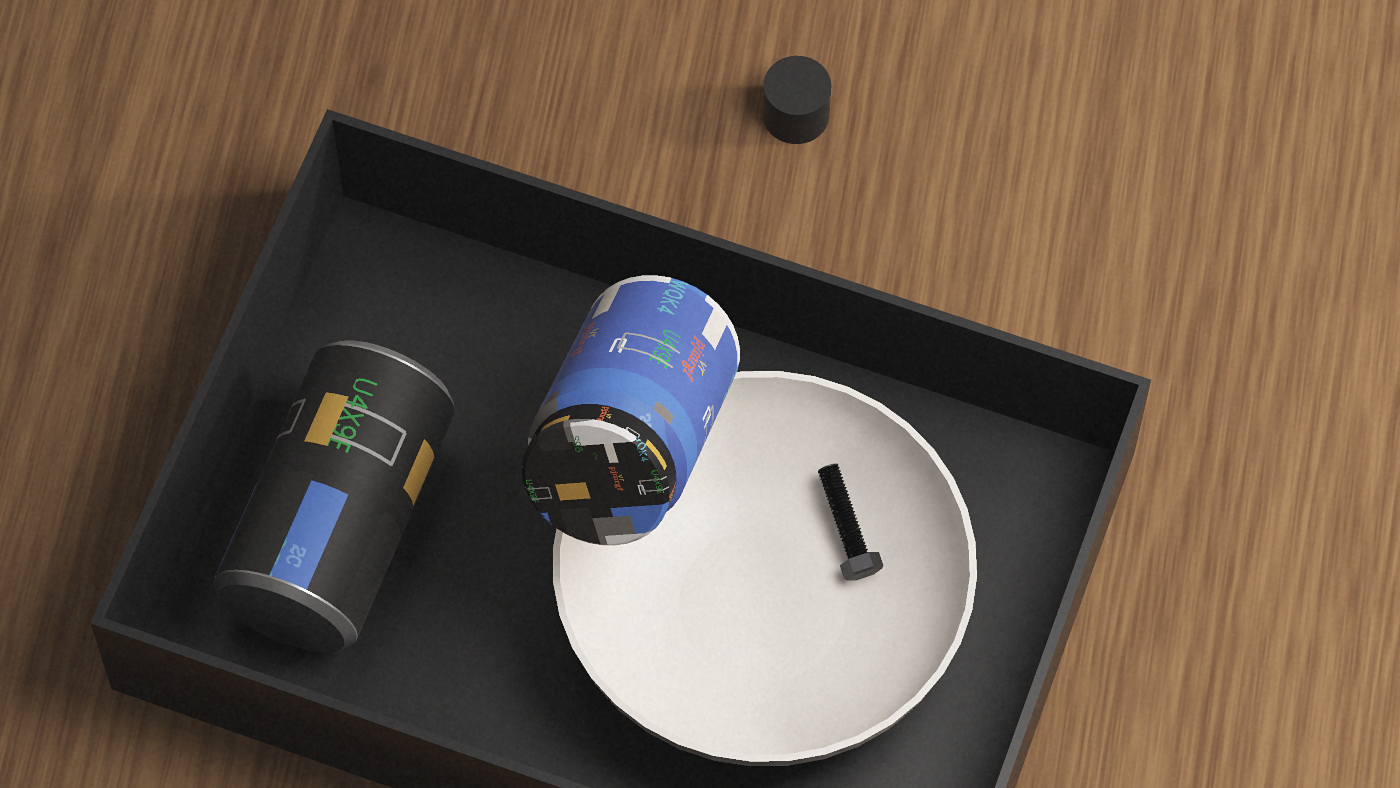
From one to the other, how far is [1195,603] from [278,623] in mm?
398

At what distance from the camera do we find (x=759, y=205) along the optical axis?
1985mm

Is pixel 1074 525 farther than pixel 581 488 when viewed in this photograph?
Yes

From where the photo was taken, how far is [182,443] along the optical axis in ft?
6.07

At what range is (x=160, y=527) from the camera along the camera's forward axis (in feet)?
6.09

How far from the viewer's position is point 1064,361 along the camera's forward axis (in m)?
1.87

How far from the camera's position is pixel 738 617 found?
189.1 centimetres

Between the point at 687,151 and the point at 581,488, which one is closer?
the point at 581,488

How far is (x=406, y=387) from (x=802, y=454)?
0.18 metres

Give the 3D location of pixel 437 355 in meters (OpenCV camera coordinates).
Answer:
(-0.117, -0.017, 1.948)

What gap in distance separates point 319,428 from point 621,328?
145 mm

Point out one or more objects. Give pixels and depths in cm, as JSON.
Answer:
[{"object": "can", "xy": [334, 496], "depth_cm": 184.7}, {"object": "jar", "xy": [630, 410], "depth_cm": 177.3}]

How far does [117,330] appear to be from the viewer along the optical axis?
195.6 cm

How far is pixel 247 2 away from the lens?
6.656 feet

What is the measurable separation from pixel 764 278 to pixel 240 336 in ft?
0.75

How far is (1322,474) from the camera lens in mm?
1929

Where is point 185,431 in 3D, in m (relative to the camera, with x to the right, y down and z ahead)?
(-0.218, 0.016, 1.853)
